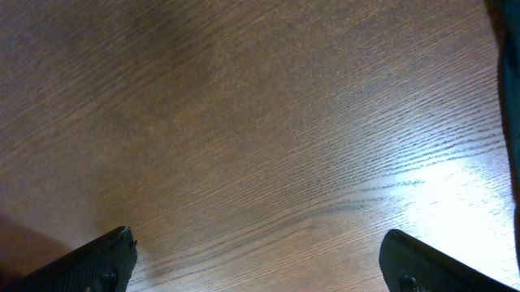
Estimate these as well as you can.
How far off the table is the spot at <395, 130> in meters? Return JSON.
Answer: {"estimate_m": 0.000}
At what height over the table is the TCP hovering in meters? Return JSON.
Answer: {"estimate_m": 0.125}
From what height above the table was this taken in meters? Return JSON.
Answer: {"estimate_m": 0.205}
